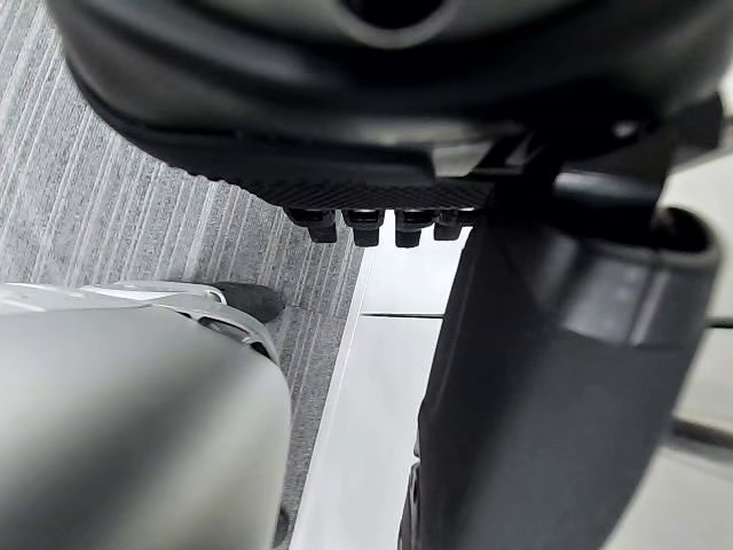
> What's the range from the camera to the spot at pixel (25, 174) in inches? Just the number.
20.5
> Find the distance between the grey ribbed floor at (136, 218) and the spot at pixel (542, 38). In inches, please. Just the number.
26.6
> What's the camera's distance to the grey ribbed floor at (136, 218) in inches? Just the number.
22.1
